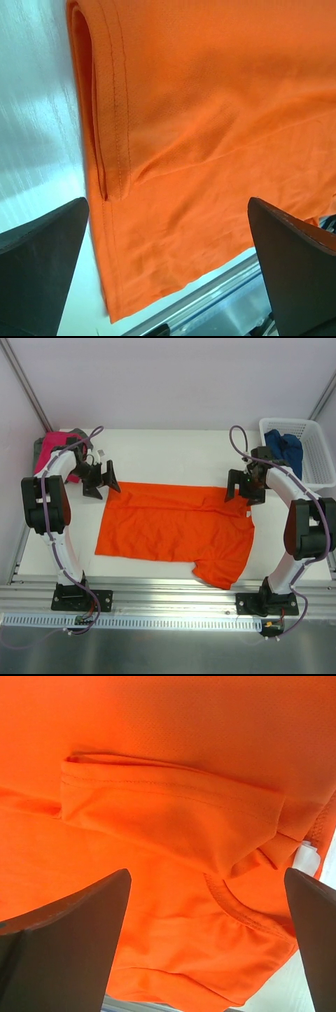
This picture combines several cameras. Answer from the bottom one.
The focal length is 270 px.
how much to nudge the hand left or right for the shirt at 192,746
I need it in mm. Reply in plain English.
It's 7 mm left.
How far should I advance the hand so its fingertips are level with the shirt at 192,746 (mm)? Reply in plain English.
Approx. 67 mm.
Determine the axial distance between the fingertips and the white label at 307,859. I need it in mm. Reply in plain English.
Around 27 mm to go.
